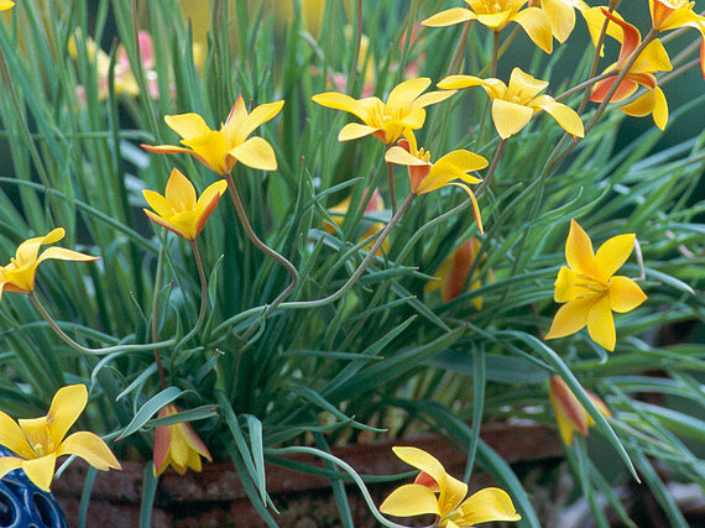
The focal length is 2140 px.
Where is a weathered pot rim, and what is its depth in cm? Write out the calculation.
Pixel: (290, 479)
Opposite edges: (57, 495), (559, 438)
Apparent span = sqrt((559 - 57)**2 + (495 - 438)**2) = 505 px
Real span ~ 25.4 cm
Depth = focal length * real span / apparent span = 2140 * 25.4 / 505 = 107.6 cm
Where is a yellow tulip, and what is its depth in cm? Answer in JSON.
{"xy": [38, 442], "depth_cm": 97.4}
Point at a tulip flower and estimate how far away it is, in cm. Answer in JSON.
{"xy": [10, 275], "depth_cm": 94.1}
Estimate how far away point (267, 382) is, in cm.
107.6
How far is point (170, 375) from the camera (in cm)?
105.3
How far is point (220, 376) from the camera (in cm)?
105.6
